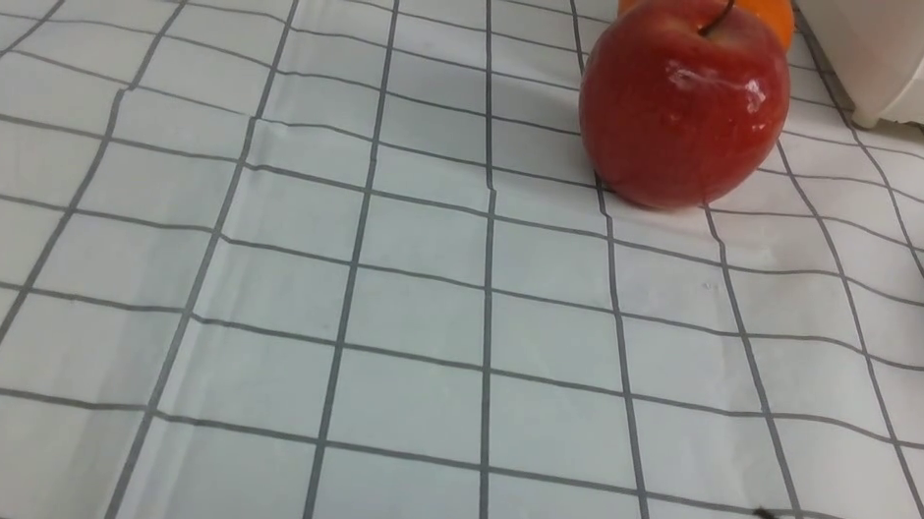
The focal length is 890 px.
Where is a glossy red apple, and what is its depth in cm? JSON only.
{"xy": [684, 104], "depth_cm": 29.0}
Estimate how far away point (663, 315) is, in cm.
29.7
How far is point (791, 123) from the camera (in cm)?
42.3
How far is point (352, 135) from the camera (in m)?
0.326
